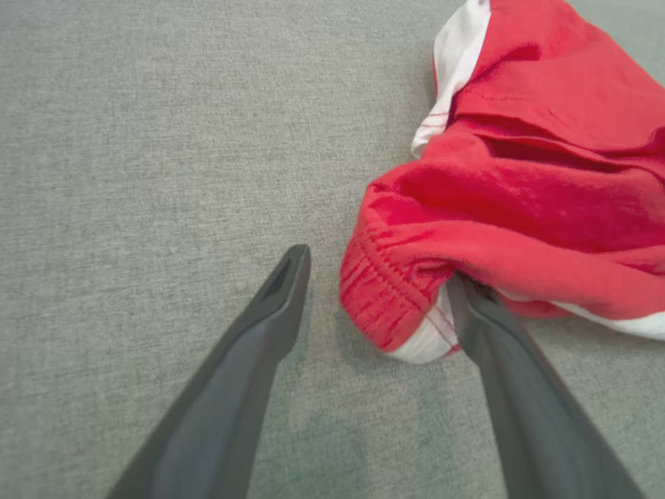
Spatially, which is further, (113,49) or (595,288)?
(113,49)

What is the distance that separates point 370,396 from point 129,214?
0.111m

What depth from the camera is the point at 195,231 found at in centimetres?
13.3

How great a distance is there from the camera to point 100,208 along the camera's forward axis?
0.132 metres

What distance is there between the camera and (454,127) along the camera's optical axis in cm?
14.2

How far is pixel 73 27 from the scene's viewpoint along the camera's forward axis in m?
0.174

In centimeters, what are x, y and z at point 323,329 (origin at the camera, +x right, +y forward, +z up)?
(-0.3, 12.6, -2.9)

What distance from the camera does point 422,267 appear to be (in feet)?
0.293

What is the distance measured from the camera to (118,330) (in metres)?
0.117

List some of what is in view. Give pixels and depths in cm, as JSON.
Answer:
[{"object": "garment", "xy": [568, 180], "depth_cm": 10.7}]

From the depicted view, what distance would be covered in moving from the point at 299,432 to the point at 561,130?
0.488 feet

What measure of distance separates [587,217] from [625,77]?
100 mm

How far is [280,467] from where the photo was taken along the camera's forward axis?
0.357 ft

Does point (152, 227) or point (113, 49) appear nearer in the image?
point (152, 227)

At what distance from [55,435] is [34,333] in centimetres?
3.2

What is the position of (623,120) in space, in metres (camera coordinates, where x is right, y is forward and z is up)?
(0.123, 0.127, 0.055)

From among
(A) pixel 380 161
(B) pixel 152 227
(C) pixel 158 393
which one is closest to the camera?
(C) pixel 158 393

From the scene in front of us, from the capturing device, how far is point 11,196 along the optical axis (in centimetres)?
13.0
